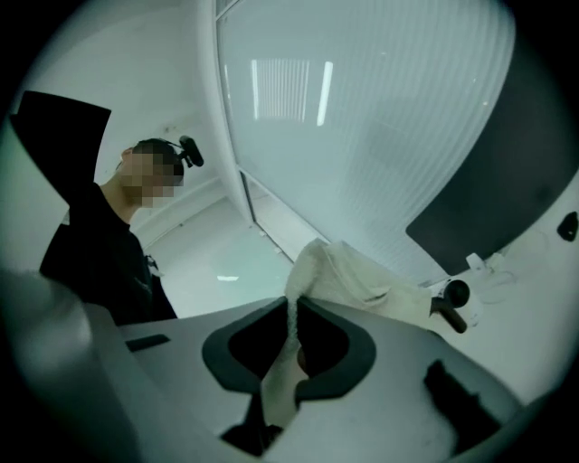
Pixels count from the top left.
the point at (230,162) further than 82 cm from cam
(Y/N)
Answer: Y
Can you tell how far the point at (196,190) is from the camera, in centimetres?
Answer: The camera is 210.6 cm from the point at (196,190).
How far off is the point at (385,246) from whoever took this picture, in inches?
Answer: Estimated at 19.5 in.
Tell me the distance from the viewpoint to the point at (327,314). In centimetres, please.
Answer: About 7.4 cm.
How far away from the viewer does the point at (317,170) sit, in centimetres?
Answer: 56.4 cm from the camera.
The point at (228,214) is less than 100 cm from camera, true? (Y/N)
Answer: N
